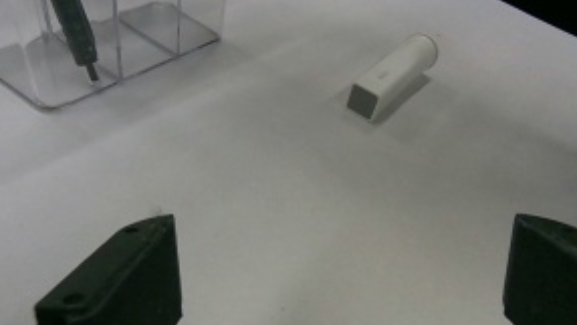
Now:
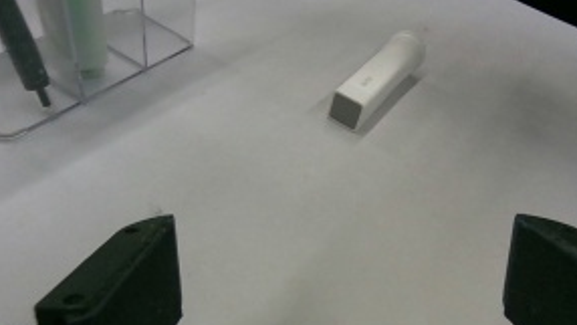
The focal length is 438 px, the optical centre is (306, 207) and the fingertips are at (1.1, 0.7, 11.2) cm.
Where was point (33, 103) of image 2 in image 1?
[82, 78]
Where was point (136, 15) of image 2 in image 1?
[170, 8]
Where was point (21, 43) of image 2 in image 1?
[74, 21]
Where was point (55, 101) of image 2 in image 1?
[100, 78]
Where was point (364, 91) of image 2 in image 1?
[380, 84]
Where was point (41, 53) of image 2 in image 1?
[92, 31]
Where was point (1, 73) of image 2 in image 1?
[54, 49]
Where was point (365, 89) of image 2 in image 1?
[381, 82]
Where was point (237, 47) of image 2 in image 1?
[261, 42]
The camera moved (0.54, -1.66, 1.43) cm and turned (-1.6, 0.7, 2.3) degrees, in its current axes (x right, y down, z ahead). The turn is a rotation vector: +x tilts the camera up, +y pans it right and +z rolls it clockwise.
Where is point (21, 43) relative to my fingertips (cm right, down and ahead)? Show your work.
Match in image 1: (74, 21)
Lens distortion: small
With the camera's turn undone = (74, 21) rotated by (1.6, -0.7, -2.3) degrees = (57, 15)
Disparity in x = 57 - 21 = 36 px
Pixels from centre = 57 - 306 = -249 px
Depth = (focal length × move right - pixels from centre × move ahead) / disparity = (438 × 0.54 - (-249) × 1.43) / 36 = (236.52 - (-356.07)) / 36 = 592.59 / 36 = 16.5 cm
Right of the camera ≈ -10.9 cm
Down from the camera ≈ -6.2 cm
From the fingertips = (right, down, depth) - fingertips = (-10.9, -6.2, 16.5) - (1.1, 0.7, 11.2) = (-12.0, -6.9, 5.3) cm
Between the fingers? no
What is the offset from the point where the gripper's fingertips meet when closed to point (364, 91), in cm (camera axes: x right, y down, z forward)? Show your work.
Match in image 1: (380, 84)
Lens distortion: small
With the camera's turn undone = (380, 84) rotated by (1.6, -0.7, -2.3) degrees = (370, 68)
Disparity in y = 68 - 91 = -23 px
Pixels from centre = 68 - 207 = -139 px
Depth = (focal length × move down - pixels from centre × move ahead) / disparity = (438 × (-1.66) - (-139) × 1.43) / (-23) = (-727.08 - (-198.77)) / (-23) = -528.31 / (-23) = 23.0 cm
Right of the camera = (x - centre x) × depth / focal length = (364 - 306) × 23.0 / 438 = 3.0 cm
Down from the camera = (y - centre y) × depth / focal length = (91 - 207) × 23.0 / 438 = -6.1 cm
From the fingertips = (right, down, depth) - fingertips = (3.0, -6.1, 23.0) - (1.1, 0.7, 11.2) = (1.9, -6.8, 11.8) cm
Between the fingers? no
